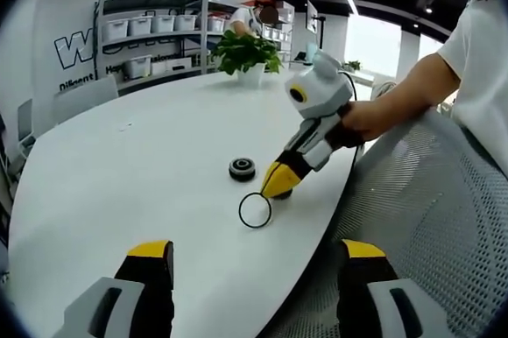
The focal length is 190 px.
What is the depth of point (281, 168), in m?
0.218
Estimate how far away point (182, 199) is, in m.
0.249
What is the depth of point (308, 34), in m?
4.554
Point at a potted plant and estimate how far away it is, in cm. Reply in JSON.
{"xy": [245, 54], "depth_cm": 79.6}
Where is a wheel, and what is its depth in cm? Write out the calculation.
Location: (242, 169)
Opposite edges: (229, 169), (255, 169)
Size in the image = 255 - 229 = 26 px
True size ≈ 4.2 cm
Distance = focal length · true size / size in the image = 190 · 4.2 / 26 = 30.7 cm
